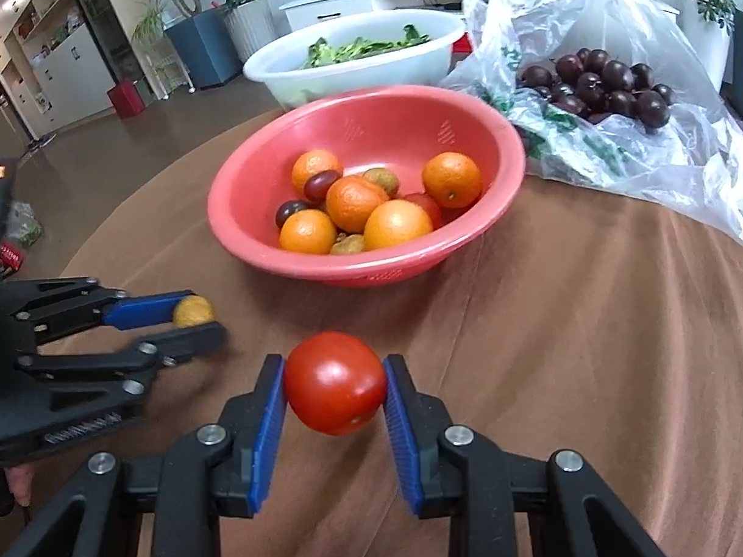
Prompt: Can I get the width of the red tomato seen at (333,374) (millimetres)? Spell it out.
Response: Thirty-two millimetres.

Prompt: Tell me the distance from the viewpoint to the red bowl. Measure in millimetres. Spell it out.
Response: Two hundred seventy-nine millimetres.

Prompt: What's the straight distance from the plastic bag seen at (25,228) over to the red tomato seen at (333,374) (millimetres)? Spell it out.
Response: Two thousand one hundred sixty-four millimetres.

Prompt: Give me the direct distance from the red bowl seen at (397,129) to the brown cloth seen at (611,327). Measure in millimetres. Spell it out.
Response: Two hundred ten millimetres.

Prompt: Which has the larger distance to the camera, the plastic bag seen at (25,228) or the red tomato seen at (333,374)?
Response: The plastic bag.

